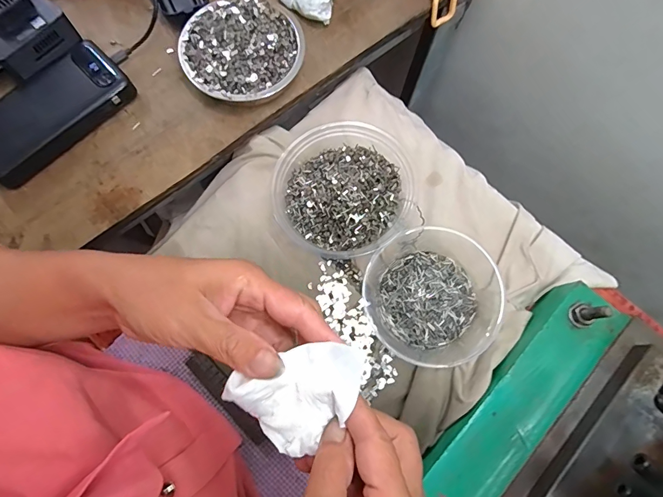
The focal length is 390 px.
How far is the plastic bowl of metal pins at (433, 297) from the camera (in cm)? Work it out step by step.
Edge pixels: (362, 296), (505, 296)
True size ~ 13.7 cm
Size in pixels = 505 - 362 = 143 px
Distance from the camera = focal length * true size / size in pixels = 390 * 13.7 / 143 = 37.4 cm
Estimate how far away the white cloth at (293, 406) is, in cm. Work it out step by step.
Edge pixels: (221, 396), (358, 395)
True size ~ 7.3 cm
Size in pixels = sqrt((358 - 221)**2 + (396 - 395)**2) = 137 px
Distance from the camera = focal length * true size / size in pixels = 390 * 7.3 / 137 = 20.8 cm
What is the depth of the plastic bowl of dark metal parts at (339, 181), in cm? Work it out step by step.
Edge pixels: (271, 191), (416, 191)
True size ~ 14.3 cm
Size in pixels = 416 - 271 = 145 px
Distance from the camera = focal length * true size / size in pixels = 390 * 14.3 / 145 = 38.5 cm
